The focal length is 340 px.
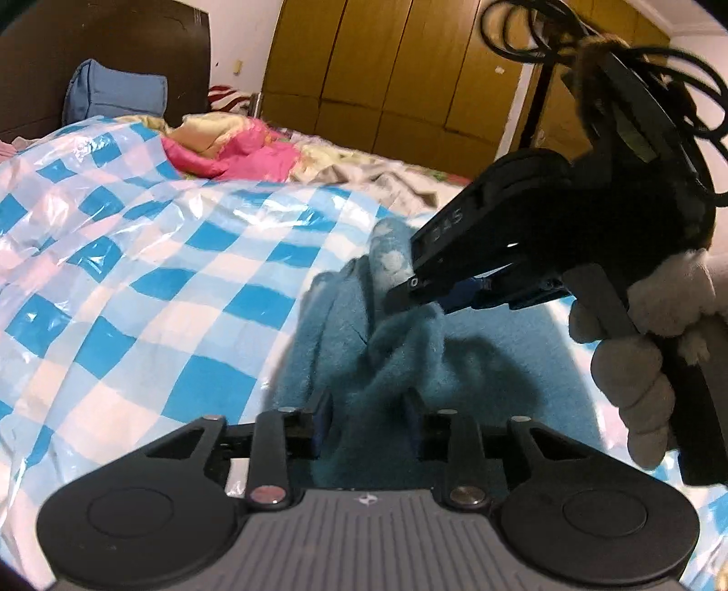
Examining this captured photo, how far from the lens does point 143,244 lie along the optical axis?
1.082ft

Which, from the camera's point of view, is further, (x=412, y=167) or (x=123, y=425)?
(x=412, y=167)

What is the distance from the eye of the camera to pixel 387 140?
206.0cm

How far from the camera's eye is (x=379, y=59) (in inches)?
68.61

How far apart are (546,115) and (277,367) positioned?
2954mm

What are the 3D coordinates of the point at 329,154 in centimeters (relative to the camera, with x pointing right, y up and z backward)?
(-12.2, 52.8, -102.2)

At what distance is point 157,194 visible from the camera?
1.320ft

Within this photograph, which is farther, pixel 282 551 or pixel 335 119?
pixel 335 119

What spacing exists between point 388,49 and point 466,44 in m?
0.526

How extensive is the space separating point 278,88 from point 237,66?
0.479 m

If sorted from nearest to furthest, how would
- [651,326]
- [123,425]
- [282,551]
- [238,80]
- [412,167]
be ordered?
[282,551]
[651,326]
[123,425]
[412,167]
[238,80]

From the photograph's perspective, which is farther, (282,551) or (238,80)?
(238,80)

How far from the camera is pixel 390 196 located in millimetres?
629

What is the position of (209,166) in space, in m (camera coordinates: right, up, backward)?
(-0.338, 0.320, -0.620)

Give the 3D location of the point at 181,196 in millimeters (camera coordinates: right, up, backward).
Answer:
(-257, 165, -399)

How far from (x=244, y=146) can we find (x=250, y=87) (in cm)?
155.7

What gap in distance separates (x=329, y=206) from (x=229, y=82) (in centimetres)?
162.9

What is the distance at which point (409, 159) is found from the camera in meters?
2.125

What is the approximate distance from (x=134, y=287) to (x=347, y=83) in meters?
2.178

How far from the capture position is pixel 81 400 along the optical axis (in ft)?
0.531

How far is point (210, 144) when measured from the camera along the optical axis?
647 millimetres

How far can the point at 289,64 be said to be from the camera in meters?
1.779

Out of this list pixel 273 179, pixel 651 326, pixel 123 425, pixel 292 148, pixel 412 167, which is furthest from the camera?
pixel 412 167
